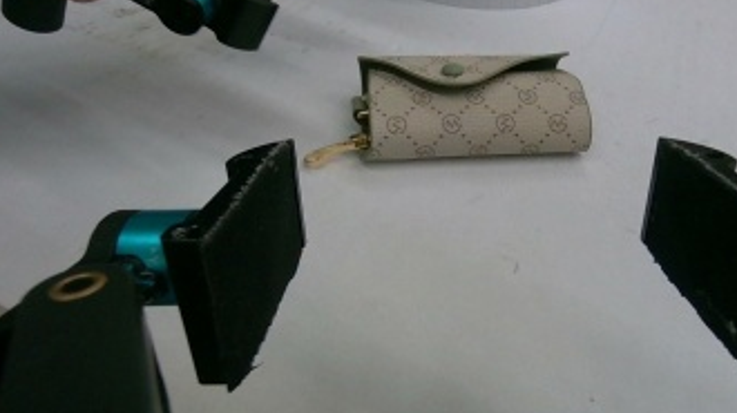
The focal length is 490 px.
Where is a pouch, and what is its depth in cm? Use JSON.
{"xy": [476, 119], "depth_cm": 21.6}
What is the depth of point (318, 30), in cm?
31.4
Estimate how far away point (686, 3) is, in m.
0.367
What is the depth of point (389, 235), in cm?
19.4
